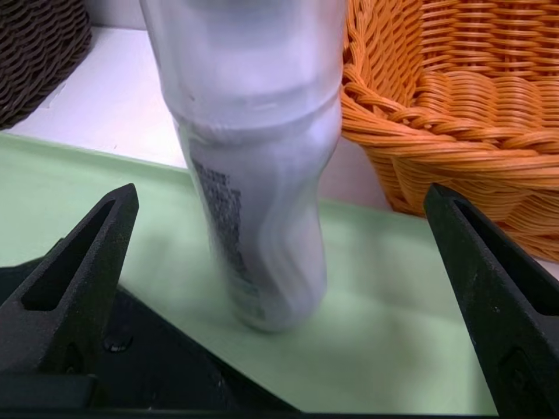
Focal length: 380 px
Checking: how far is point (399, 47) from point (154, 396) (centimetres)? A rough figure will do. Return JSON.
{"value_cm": 21}
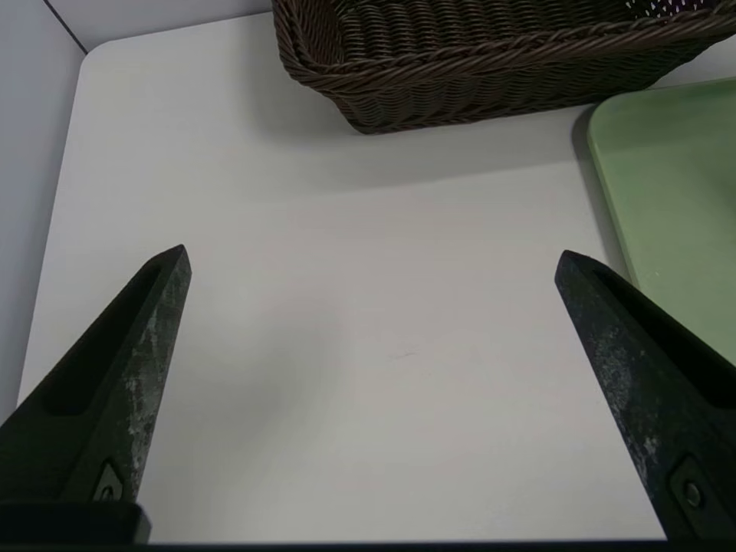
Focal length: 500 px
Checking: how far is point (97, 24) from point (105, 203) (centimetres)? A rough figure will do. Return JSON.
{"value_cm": 19}
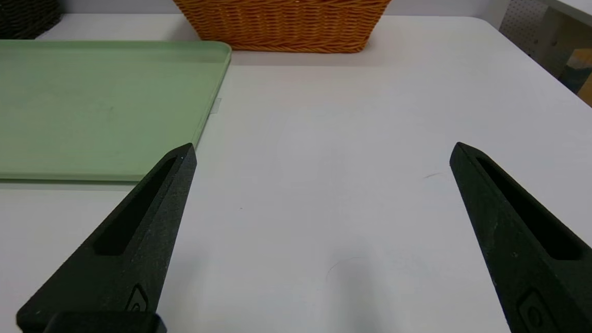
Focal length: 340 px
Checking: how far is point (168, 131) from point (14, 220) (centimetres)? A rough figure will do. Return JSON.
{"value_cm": 13}
